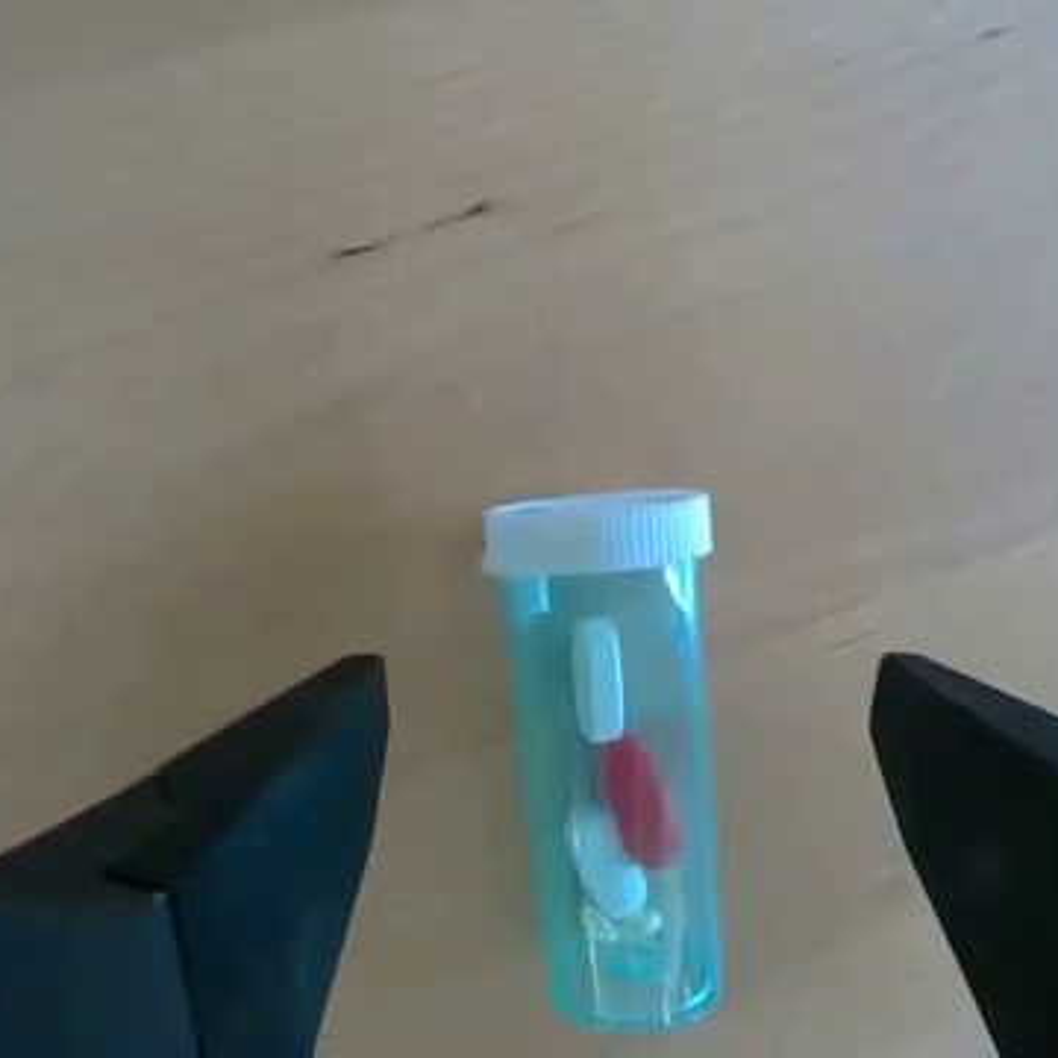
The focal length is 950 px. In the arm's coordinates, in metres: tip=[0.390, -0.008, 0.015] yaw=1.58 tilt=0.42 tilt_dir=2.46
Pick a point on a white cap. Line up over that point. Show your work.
White cap: at (598, 530)
Where the gripper would land: (617, 699)
Offset right in the picture ≈ -0.005 m
Offset up in the picture ≈ 0.020 m
Picture right, in the arm's axes = (cos(yaw), sin(yaw)) = (cos(1.58), sin(1.58)) = (-0.009, 1.000)
Picture up, in the arm's axes = (-sin(yaw), cos(yaw)) = (-1.000, -0.009)
Move = offset right × picture right + offset up × picture up = -0.005 × (-0.009, 1.000) + 0.020 × (-1.000, -0.009) = (-0.020, -0.005) m
New position = tip + move = (0.390, -0.008) + (-0.020, -0.005) = (0.370, -0.013) m
Length of the move = √((-0.020)² + (-0.005)²) = 0.021 m
Lined up before the move (within 0.02 m)? 0.021 ≥ 0.02, so no
